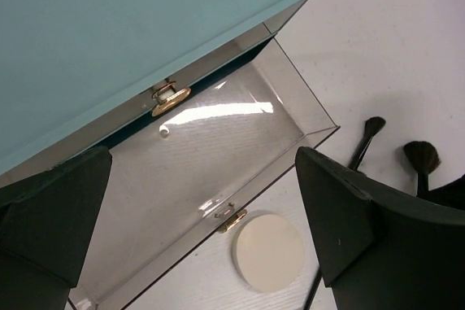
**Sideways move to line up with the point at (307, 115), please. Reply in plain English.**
Around 12.9 centimetres right.

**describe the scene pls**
A clear container with a pale blue upper part and gold-colored clasp hardware sits at an angle on a white surface. A round off-white disc lies next to it, and dark brushes are on the right. Two black gripper fingers reach in from the bottom corners.

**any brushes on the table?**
Yes, on the right side.

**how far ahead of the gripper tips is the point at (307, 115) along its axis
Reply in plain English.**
About 20.1 centimetres.

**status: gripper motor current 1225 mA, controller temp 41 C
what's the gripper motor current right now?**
The gripper motor current is 1225 mA.

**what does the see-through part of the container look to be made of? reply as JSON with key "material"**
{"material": "clear plastic"}

